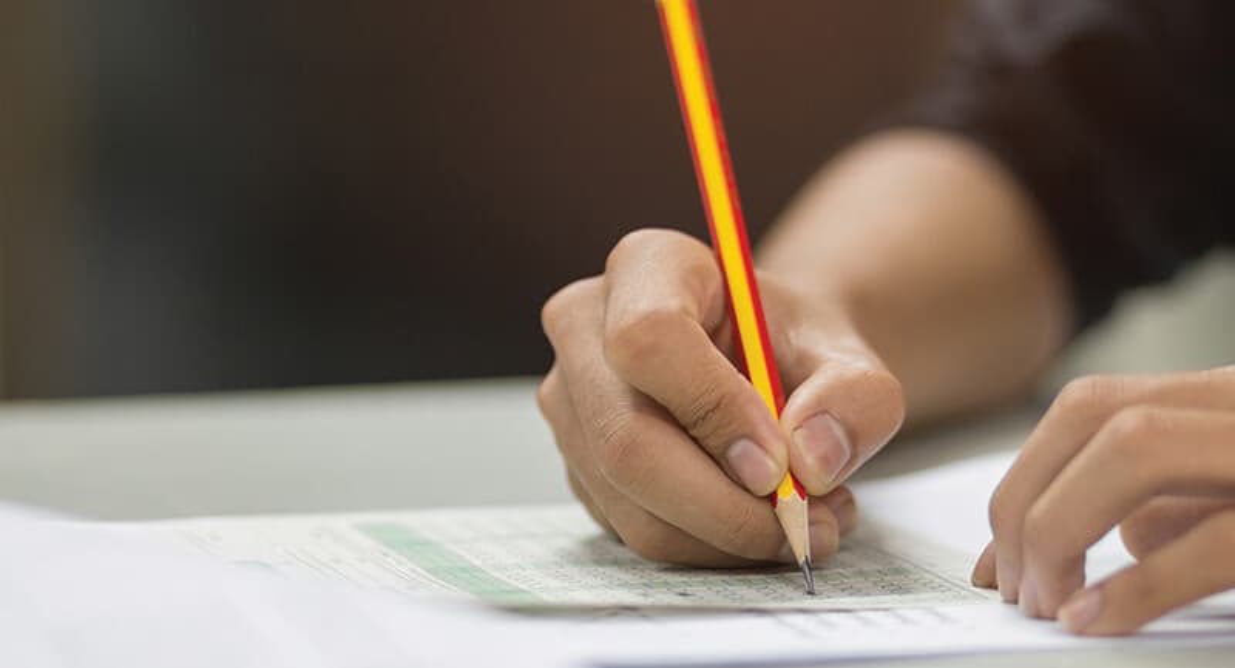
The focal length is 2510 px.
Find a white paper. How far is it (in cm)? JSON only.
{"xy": [568, 562], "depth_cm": 52.6}
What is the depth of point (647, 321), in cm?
50.4
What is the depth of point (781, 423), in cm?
50.3
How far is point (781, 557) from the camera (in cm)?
51.3
